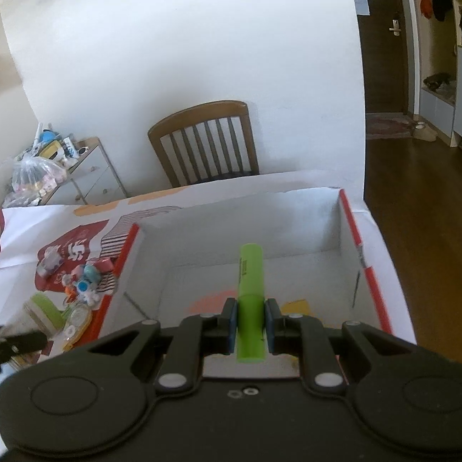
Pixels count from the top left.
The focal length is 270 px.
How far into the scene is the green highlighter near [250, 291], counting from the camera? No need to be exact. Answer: 13 cm
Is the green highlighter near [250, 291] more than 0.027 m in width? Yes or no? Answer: No
